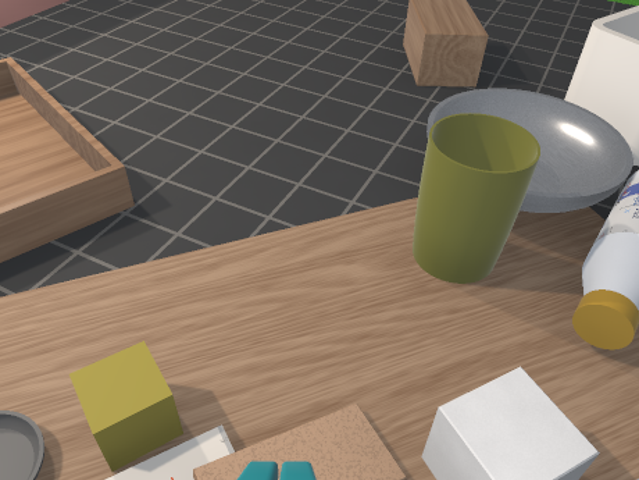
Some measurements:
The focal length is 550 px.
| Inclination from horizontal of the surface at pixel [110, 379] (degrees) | 0 degrees |
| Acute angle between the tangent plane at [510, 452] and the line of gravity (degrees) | 90 degrees |
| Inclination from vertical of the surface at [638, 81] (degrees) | 0 degrees |
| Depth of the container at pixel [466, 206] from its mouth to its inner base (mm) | 77 millimetres |
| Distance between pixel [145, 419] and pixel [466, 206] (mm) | 189 millimetres |
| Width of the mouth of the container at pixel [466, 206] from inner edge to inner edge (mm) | 57 millimetres |
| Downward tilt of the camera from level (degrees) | 42 degrees |
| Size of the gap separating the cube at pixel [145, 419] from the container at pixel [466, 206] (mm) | 167 millimetres |
